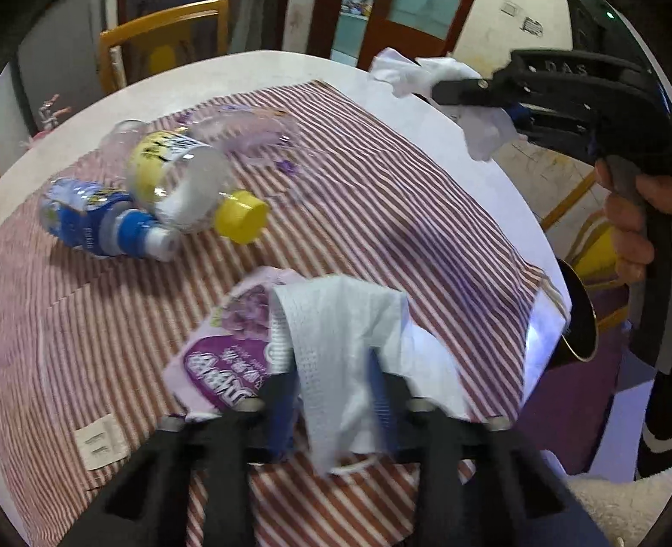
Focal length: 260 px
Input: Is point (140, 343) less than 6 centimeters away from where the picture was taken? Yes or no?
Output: no
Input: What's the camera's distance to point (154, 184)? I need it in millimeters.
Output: 128
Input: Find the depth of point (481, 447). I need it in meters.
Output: 0.060
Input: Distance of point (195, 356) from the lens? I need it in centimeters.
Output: 12.7
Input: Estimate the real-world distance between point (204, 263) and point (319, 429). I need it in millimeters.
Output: 125
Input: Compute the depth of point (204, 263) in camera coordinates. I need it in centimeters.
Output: 16.1
